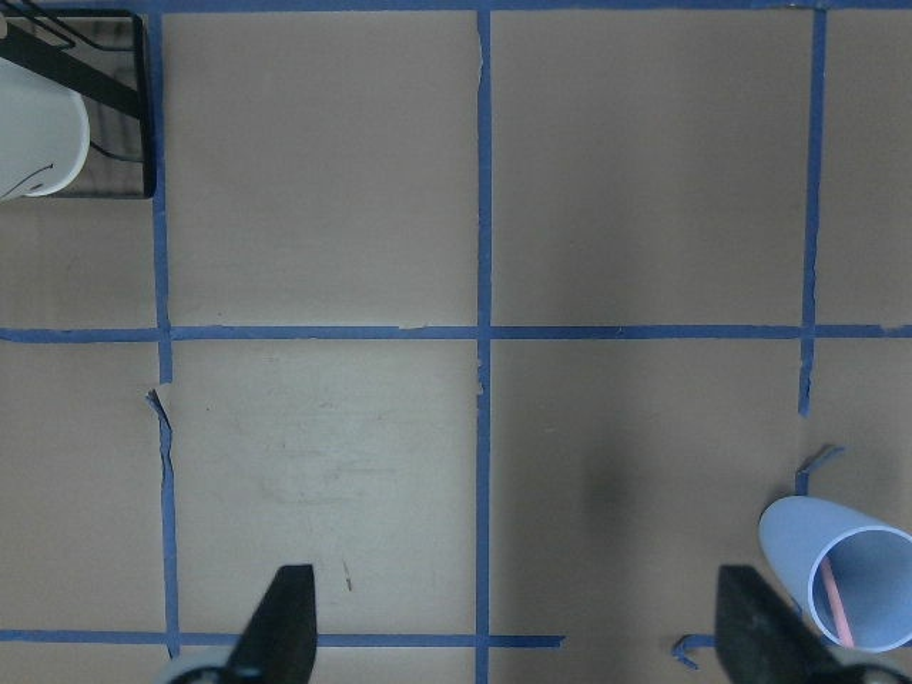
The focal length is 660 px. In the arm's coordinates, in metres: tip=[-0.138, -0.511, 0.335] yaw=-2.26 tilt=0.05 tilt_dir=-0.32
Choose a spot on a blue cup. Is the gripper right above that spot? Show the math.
Blue cup: at (805, 530)
Where the gripper would land: (484, 393)
Error right in the image ≈ 0.217 m
Error up in the image ≈ -0.088 m
Image right, in the arm's axes = (cos(yaw), sin(yaw)) = (cos(-2.26), sin(-2.26)) = (-0.636, -0.772)
Image up, in the arm's axes = (-sin(yaw), cos(yaw)) = (0.772, -0.636)
Move = error right × image right + error up × image up = 0.217 × (-0.636, -0.772) + (-0.088) × (0.772, -0.636) = (-0.206, -0.112) m
Target = tip + move = (-0.138, -0.511) + (-0.206, -0.112) = (-0.344, -0.623) m
Length of the move = √((-0.206)² + (-0.112)²) = 0.234 m
Lined up (within 0.02 m)? 0.234 ≥ 0.02, so no
